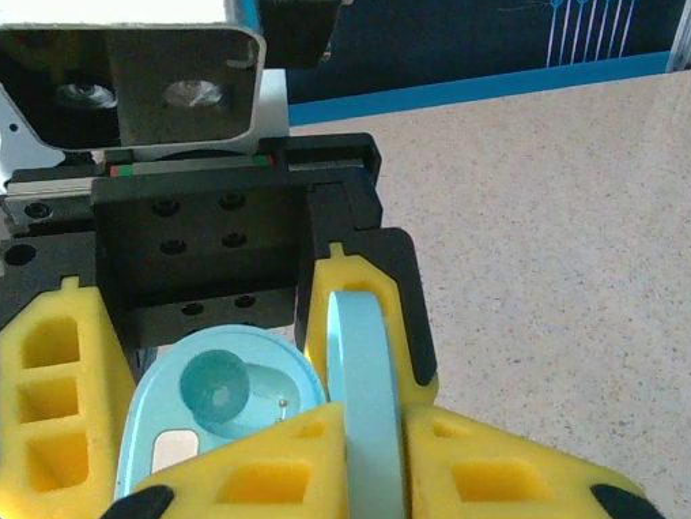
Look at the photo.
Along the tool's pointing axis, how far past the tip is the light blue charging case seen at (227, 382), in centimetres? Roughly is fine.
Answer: Roughly 2 cm.
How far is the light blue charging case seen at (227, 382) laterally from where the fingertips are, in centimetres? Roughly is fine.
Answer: 3 cm to the left or so.
